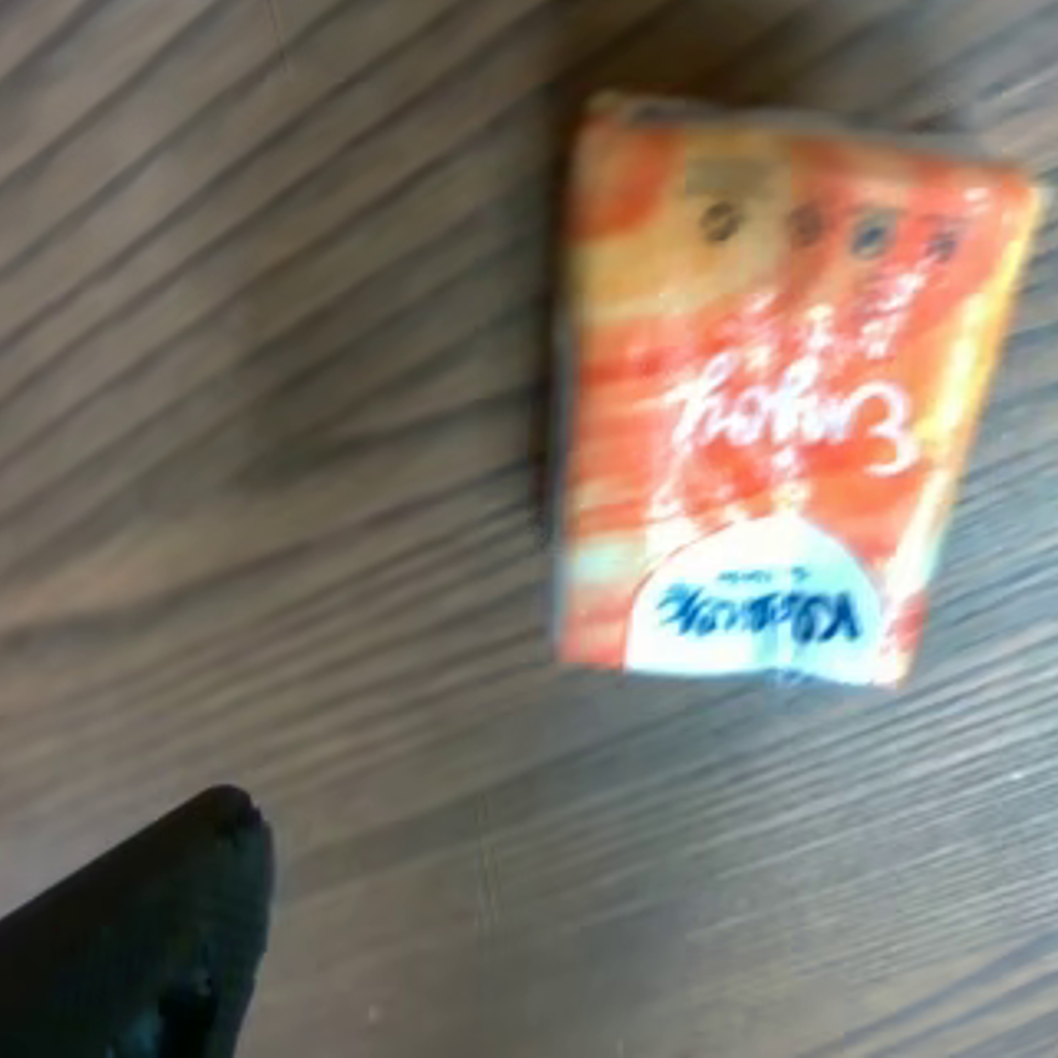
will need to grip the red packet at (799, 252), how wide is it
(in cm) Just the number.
5.1
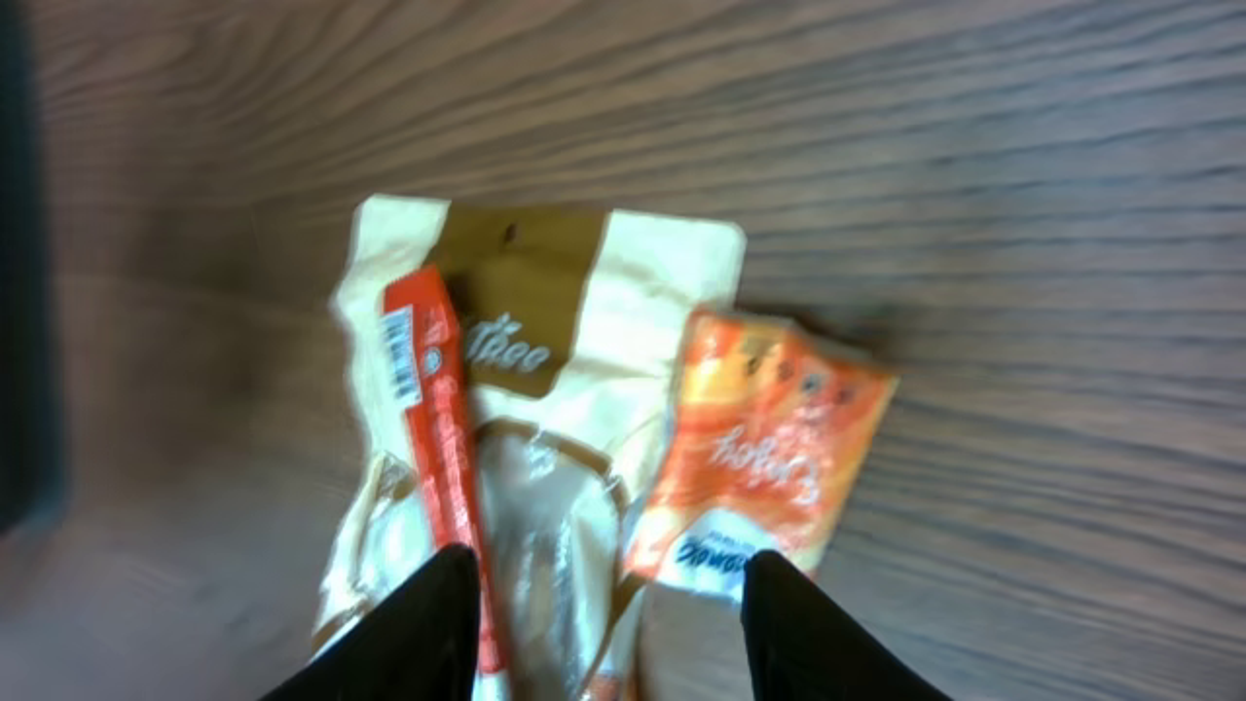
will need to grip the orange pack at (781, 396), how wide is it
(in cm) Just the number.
4.5
